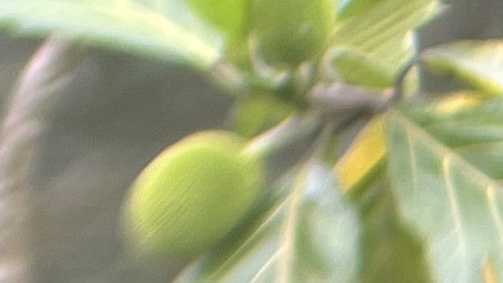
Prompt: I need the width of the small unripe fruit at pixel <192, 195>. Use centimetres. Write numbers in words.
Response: Ten centimetres.

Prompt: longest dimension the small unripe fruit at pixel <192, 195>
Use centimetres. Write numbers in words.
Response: Fourteen centimetres.

